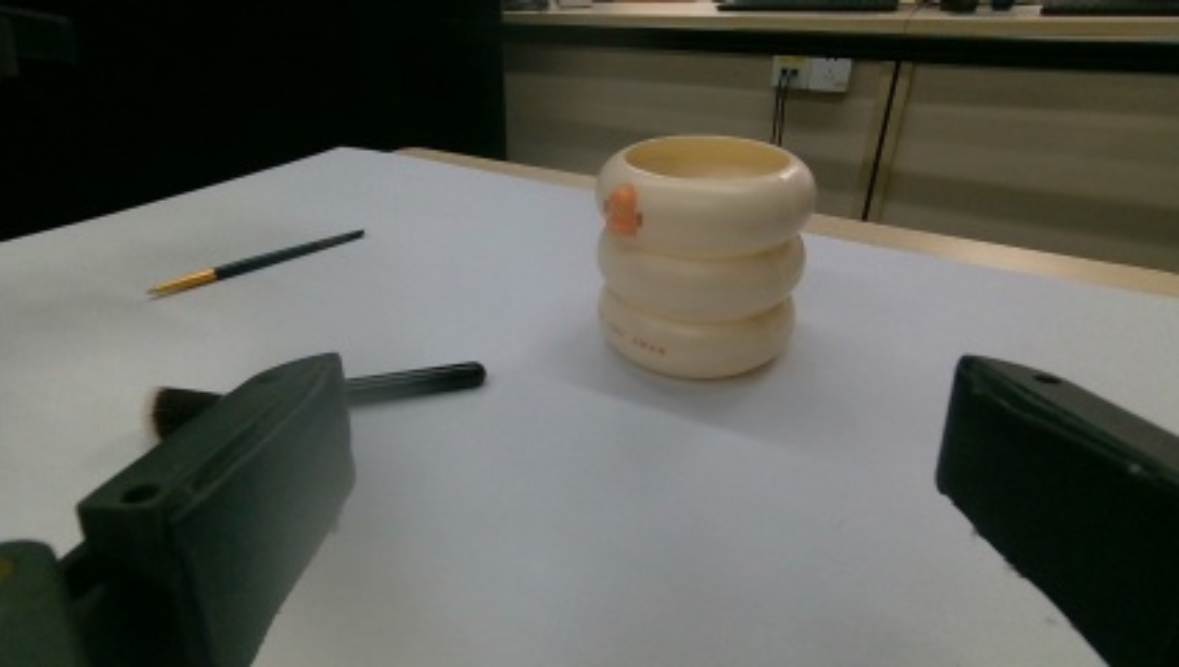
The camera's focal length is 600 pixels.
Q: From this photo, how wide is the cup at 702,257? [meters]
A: 0.096 m
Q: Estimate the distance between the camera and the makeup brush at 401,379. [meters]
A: 0.287 m
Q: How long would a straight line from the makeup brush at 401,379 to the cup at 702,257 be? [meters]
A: 0.151 m
